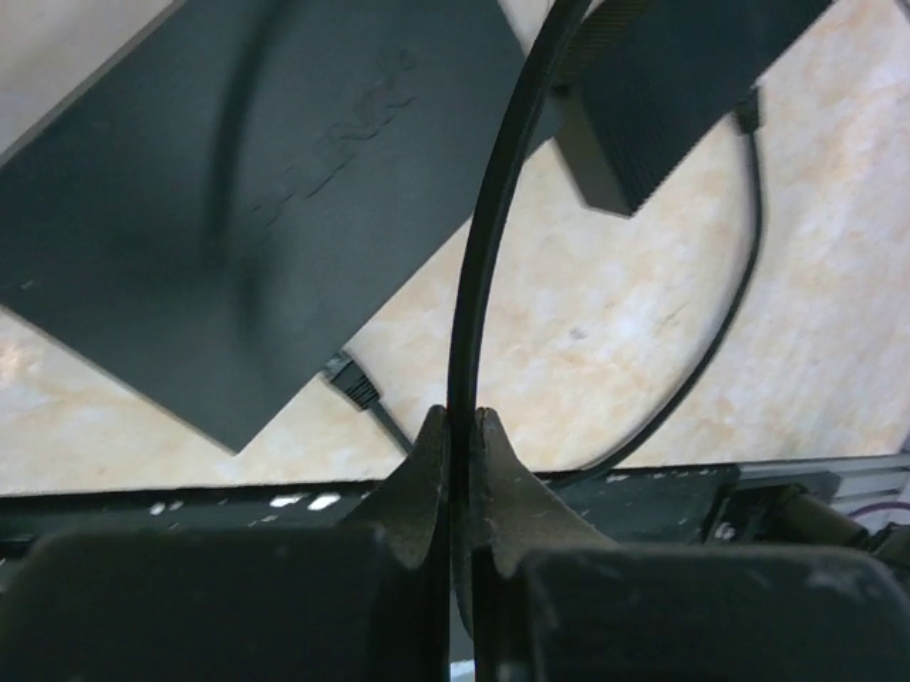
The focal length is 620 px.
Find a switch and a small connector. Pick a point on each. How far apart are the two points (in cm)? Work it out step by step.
Switch: at (208, 185), depth ≈ 16.1 cm
Small connector: at (343, 371), depth ≈ 21.7 cm
Gap across the image ≈ 5.7 cm
Depth gap = 21.7 − 16.1 = 5.6 cm
Straight-line distance = √(gap across the image² + depth gap²) = √(5.7² + 5.6²) = 8.0 cm
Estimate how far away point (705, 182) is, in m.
0.31
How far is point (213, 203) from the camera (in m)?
0.16
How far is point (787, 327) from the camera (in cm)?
41.2
